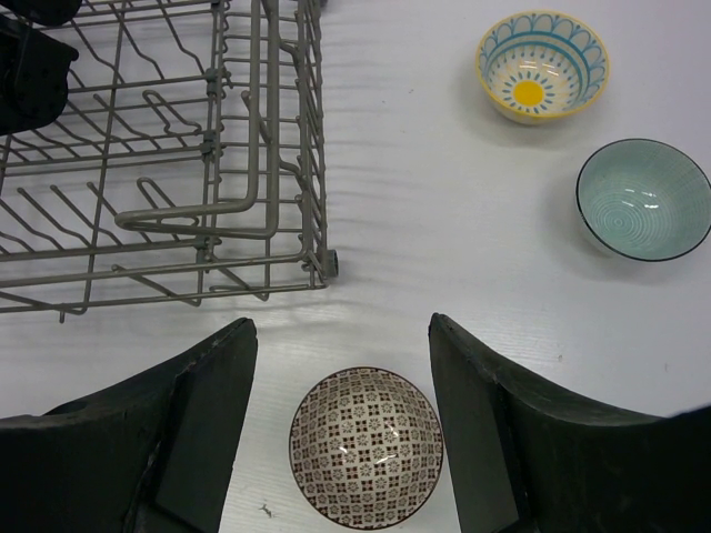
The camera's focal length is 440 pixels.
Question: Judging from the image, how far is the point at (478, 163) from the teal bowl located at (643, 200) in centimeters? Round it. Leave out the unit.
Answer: 15

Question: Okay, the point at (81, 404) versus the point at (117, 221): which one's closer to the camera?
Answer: point at (81, 404)

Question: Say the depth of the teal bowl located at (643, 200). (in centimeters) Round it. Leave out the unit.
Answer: 40

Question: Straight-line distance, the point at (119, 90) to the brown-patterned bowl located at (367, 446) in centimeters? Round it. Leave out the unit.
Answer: 44

